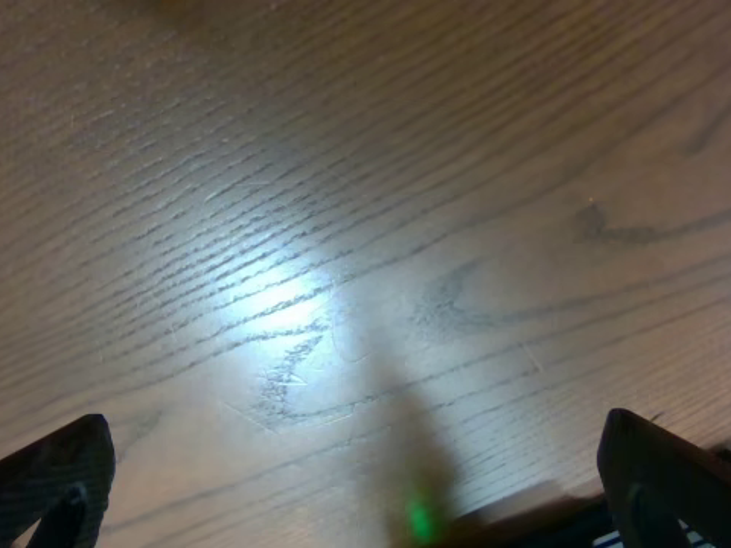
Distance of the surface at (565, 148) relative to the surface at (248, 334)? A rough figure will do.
~15 centimetres.
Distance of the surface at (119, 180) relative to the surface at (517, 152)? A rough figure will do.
~15 centimetres.
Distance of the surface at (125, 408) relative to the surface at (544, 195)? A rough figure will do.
~21 centimetres.
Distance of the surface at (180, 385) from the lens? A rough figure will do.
~22 centimetres.
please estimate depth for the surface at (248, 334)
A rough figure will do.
~22 centimetres.
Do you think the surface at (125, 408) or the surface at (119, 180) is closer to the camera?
The surface at (119, 180).
